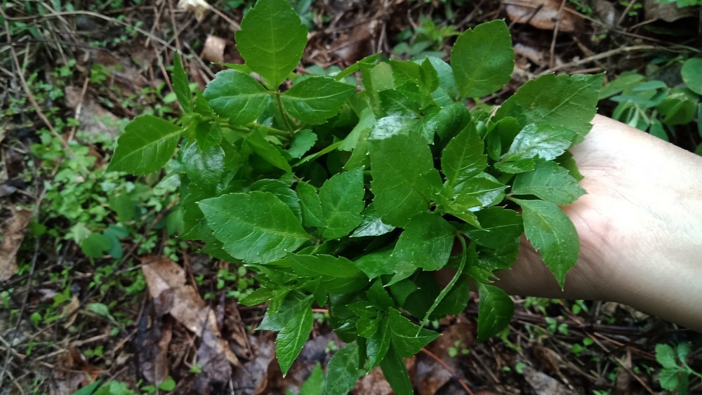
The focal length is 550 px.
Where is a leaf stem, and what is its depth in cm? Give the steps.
Position in the image: (450, 283)
Endpoints: (418, 335), (465, 240)
Span in the image = sqrt((465 - 418)^2 + (335 - 240)^2) = 106 px
True span ≈ 3.2 cm
Distance from the camera = focal length * true span / span in the image = 550 * 3.2 / 106 = 16.6 cm
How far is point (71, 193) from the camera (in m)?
0.348
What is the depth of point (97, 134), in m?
0.373
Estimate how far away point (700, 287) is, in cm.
20.5
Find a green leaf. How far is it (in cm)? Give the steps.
Position in the image: (253, 225)
Endpoints: (200, 208), (307, 240)
Span in the image = sqrt((307 - 200)^2 + (240 - 208)^2) = 112 px
True span ≈ 3.5 cm
Distance from the camera = focal length * true span / span in the image = 550 * 3.5 / 112 = 17.2 cm
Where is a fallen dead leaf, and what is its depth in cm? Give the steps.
Position in the image: (185, 305)
Endpoints: (144, 257), (237, 365)
Span in the image = sqrt((237 - 144)^2 + (365 - 257)^2) = 143 px
True span ≈ 8.4 cm
Distance from the camera = focal length * true span / span in the image = 550 * 8.4 / 143 = 32.3 cm
